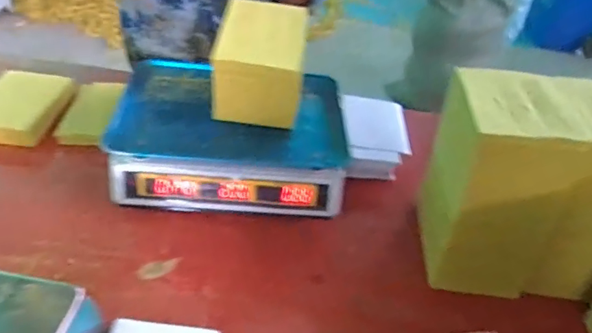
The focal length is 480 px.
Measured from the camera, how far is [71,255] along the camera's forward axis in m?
0.599

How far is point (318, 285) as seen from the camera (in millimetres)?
608

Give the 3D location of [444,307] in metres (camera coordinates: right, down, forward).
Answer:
(0.180, 0.170, 0.585)

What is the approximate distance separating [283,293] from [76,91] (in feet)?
1.731

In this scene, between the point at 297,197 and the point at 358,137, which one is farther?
the point at 358,137

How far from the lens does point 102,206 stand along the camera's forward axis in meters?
0.660

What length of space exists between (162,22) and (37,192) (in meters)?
0.480

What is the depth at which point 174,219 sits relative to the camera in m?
0.660

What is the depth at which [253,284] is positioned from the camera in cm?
60.8

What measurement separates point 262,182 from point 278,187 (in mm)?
24

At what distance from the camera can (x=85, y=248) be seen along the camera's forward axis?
60.9 cm

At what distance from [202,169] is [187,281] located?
14.5 centimetres

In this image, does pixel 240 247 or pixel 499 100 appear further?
pixel 240 247

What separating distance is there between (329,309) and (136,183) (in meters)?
0.300

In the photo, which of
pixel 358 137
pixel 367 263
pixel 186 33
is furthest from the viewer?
pixel 186 33

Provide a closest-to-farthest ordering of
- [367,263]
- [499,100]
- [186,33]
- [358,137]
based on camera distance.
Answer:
1. [499,100]
2. [367,263]
3. [358,137]
4. [186,33]

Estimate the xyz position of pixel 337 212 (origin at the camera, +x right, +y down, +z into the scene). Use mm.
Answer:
(58, 65, 676)

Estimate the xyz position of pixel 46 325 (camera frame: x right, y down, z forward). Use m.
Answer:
(-0.225, 0.143, 0.432)

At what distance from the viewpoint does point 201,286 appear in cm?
60.0

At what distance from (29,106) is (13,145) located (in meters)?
0.066

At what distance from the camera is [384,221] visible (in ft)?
2.243

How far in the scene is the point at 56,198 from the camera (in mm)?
668

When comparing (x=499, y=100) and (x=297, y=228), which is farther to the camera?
(x=297, y=228)
